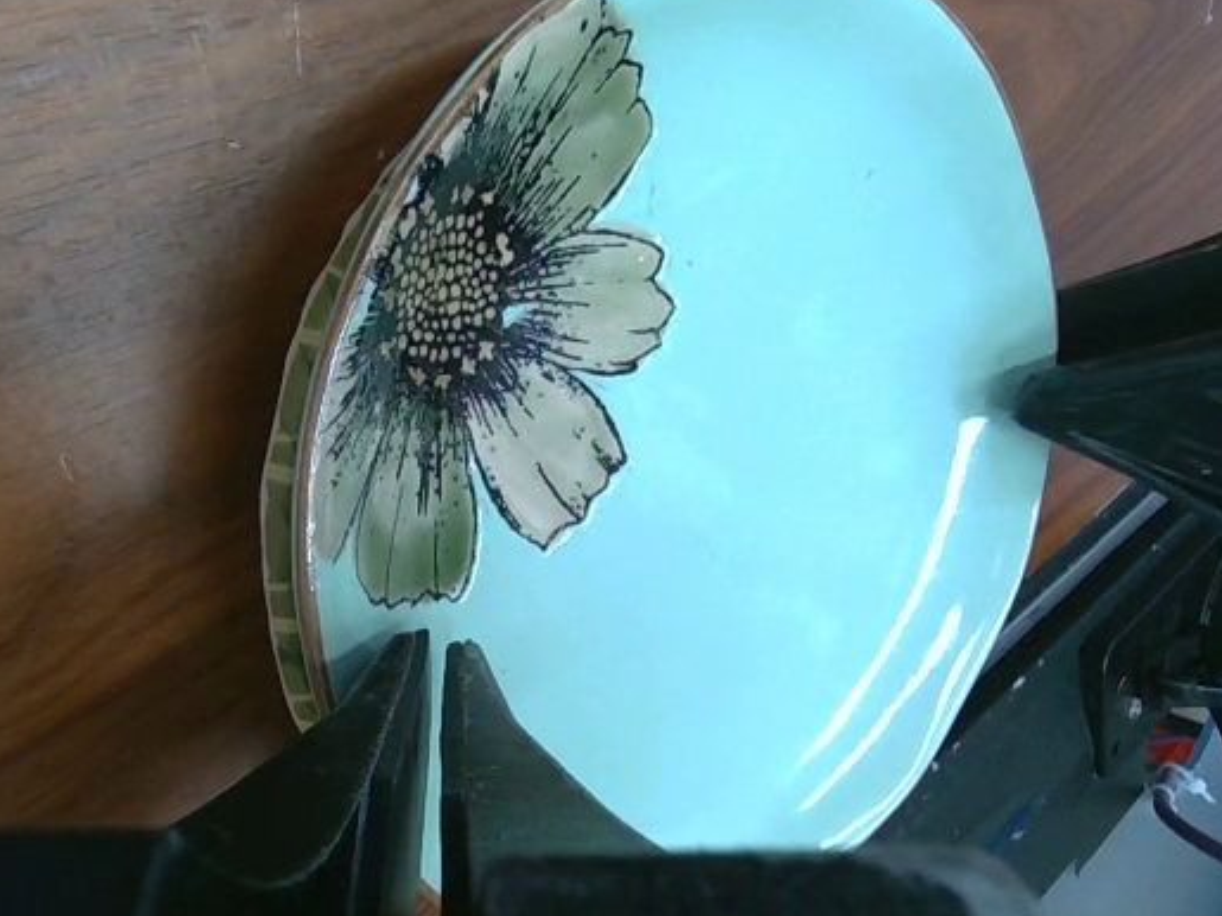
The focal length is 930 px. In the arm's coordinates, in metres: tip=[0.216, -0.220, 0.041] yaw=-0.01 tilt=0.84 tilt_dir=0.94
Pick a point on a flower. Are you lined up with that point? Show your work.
Flower: at (501, 295)
Spot straight below the gripper: (348, 607)
Gap right in the picture ~ 0.017 m
Gap up in the picture ~ 0.057 m
Picture right, in the arm's axes = (cos(yaw), sin(yaw)) = (cos(-0.01), sin(-0.01)) = (1.000, -0.010)
Picture up, in the arm's axes = (-sin(yaw), cos(yaw)) = (0.010, 1.000)
Move = gap right * picture right + gap up * picture up = 0.017 * (1.000, -0.010) + 0.057 * (0.010, 1.000) = (0.018, 0.057) m
New position = tip + move = (0.216, -0.220) + (0.018, 0.057) = (0.234, -0.163) m
Length of the move = sqrt(0.018**2 + 0.057**2) = 0.060 m
Lined up (within 0.02 m)? 0.060 >= 0.02, so no
